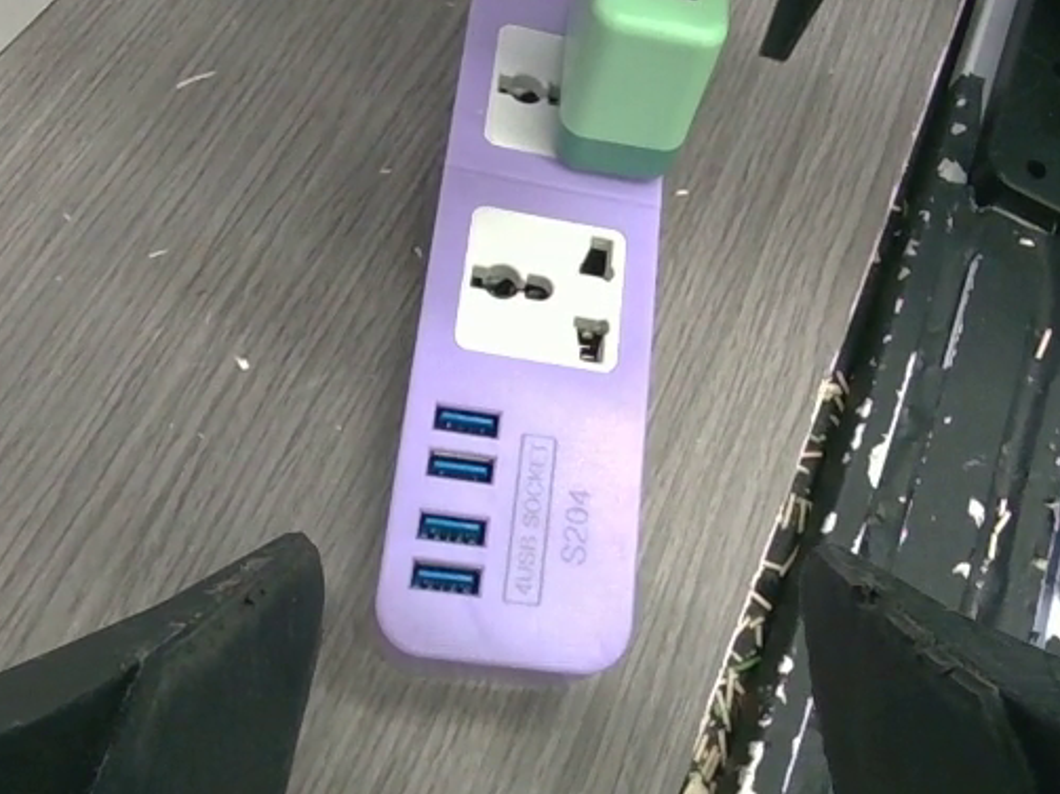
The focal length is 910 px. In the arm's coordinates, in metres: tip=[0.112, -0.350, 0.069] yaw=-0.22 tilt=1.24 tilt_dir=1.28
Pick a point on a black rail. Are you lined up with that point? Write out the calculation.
Black rail: pixel (1031, 361)
Going straight down, the gripper lands at: (536, 589)
Error right in the image: about 0.140 m
Error up in the image: about 0.074 m
Image right, in the arm's axes = (cos(yaw), sin(yaw)) = (cos(-0.22), sin(-0.22)) = (0.976, -0.218)
Image up, in the arm's axes = (-sin(yaw), cos(yaw)) = (0.218, 0.976)
Move = error right * image right + error up * image up = 0.140 * (0.976, -0.218) + 0.074 * (0.218, 0.976) = (0.153, 0.042) m
Goal = tip + move = (0.112, -0.350) + (0.153, 0.042) = (0.265, -0.308) m
Distance to move = sqrt(0.153^2 + 0.042^2) = 0.159 m
Lined up (within 0.02 m)? 0.159 >= 0.02, so no
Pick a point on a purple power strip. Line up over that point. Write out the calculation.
Purple power strip: pixel (540, 424)
Going straight down, the gripper lands at: (536, 589)
Error right in the image: about 0.000 m
Error up in the image: about 0.033 m
Image right, in the arm's axes = (cos(yaw), sin(yaw)) = (cos(-0.22), sin(-0.22)) = (0.976, -0.218)
Image up, in the arm's axes = (-sin(yaw), cos(yaw)) = (0.218, 0.976)
Move = error right * image right + error up * image up = 0.000 * (0.976, -0.218) + 0.033 * (0.218, 0.976) = (0.007, 0.032) m
Goal = tip + move = (0.112, -0.350) + (0.007, 0.032) = (0.119, -0.318) m
Distance to move = sqrt(0.007^2 + 0.032^2) = 0.033 m
Lined up to begin with (within 0.02 m)? 0.033 >= 0.02, so no
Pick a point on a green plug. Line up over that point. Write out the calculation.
Green plug: pixel (641, 55)
Going straight down, the gripper lands at: (536, 589)
Error right in the image: about 0.011 m
Error up in the image: about 0.089 m
Image right, in the arm's axes = (cos(yaw), sin(yaw)) = (cos(-0.22), sin(-0.22)) = (0.976, -0.218)
Image up, in the arm's axes = (-sin(yaw), cos(yaw)) = (0.218, 0.976)
Move = error right * image right + error up * image up = 0.011 * (0.976, -0.218) + 0.089 * (0.218, 0.976) = (0.030, 0.084) m
Goal = tip + move = (0.112, -0.350) + (0.030, 0.084) = (0.142, -0.266) m
Distance to move = sqrt(0.030^2 + 0.084^2) = 0.089 m
Lined up to begin with (within 0.02 m)? 0.089 >= 0.02, so no
